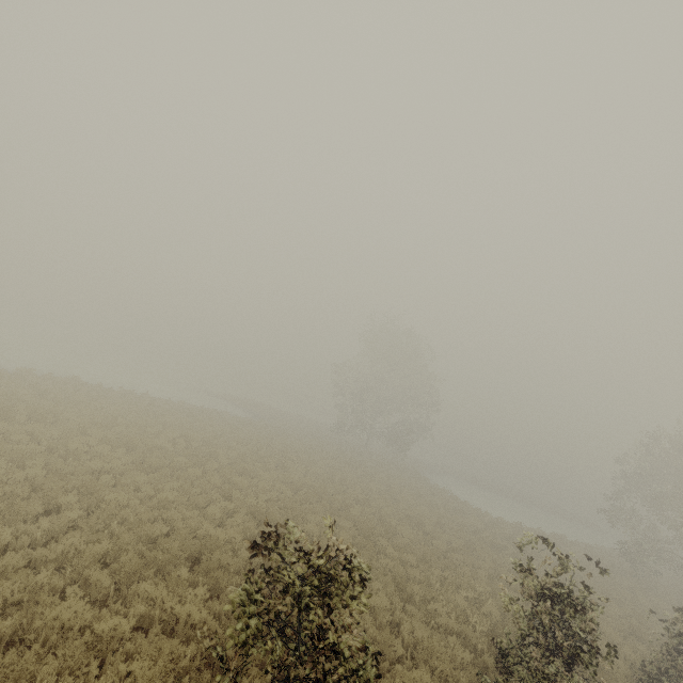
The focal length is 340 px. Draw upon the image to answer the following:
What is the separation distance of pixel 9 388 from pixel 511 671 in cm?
2428

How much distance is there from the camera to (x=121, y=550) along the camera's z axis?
8.48m

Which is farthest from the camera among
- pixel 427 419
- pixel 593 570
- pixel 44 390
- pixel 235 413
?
pixel 427 419

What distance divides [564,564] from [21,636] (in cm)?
1111

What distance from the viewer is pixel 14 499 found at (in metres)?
8.95

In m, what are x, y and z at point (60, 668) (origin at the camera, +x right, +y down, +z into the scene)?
(-4.39, 5.10, 5.33)

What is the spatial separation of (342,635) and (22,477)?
9.97 metres

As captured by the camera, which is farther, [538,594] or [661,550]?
[661,550]

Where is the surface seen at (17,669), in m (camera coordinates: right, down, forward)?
(-4.87, 4.94, 5.14)

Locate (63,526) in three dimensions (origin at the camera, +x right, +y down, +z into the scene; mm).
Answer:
(-7117, 4740, 8742)

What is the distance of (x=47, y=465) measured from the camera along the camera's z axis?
38.8 feet

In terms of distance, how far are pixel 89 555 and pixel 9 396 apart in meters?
13.3

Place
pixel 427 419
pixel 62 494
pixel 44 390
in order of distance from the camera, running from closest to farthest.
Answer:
1. pixel 62 494
2. pixel 44 390
3. pixel 427 419

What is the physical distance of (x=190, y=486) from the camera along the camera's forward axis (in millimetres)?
13375

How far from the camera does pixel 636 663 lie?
12.6m

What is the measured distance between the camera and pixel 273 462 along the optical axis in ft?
72.0

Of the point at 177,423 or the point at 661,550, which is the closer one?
the point at 177,423

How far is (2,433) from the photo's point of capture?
41.8 feet

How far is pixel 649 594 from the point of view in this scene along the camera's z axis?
23.1 metres

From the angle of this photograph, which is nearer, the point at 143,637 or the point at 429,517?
the point at 143,637

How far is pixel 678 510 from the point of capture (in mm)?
26312
